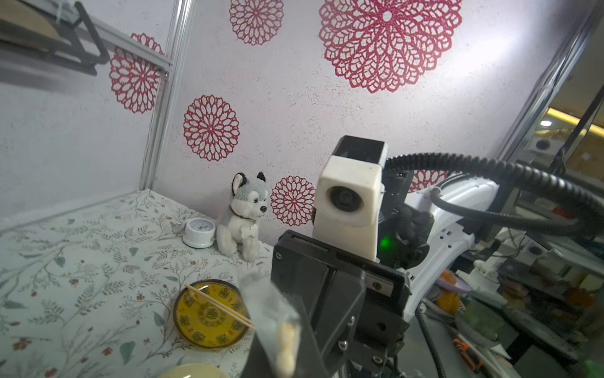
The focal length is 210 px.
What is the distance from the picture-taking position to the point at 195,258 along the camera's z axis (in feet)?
1.82

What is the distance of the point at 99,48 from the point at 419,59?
78.3 centimetres

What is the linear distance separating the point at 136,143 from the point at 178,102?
0.19 m

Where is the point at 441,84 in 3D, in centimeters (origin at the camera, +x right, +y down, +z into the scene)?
(44.7, -27.8, 61.0)

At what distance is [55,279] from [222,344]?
31.8cm

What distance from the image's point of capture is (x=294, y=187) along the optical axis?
0.73 meters

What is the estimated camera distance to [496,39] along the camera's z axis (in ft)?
1.88

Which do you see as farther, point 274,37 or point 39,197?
point 274,37

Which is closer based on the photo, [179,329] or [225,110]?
[179,329]

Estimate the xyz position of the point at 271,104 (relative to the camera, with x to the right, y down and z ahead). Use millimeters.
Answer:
(-55, -254, 698)

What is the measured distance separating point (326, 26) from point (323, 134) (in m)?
0.29

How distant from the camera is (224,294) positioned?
48.0 cm

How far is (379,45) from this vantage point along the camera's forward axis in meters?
0.62

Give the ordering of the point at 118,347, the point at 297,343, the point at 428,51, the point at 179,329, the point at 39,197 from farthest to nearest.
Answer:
the point at 428,51, the point at 39,197, the point at 179,329, the point at 118,347, the point at 297,343

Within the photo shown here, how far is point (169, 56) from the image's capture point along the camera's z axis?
68.6cm

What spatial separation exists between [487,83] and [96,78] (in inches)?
40.58

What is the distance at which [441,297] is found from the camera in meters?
0.76

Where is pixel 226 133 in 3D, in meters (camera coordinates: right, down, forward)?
(-0.212, -0.174, 0.738)

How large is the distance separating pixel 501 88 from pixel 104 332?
1.04 metres

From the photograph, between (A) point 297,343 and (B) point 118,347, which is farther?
(B) point 118,347

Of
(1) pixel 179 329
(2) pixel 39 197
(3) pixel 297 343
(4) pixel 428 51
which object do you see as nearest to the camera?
(3) pixel 297 343

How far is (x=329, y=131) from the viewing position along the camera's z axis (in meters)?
0.68

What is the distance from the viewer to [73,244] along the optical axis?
454 mm
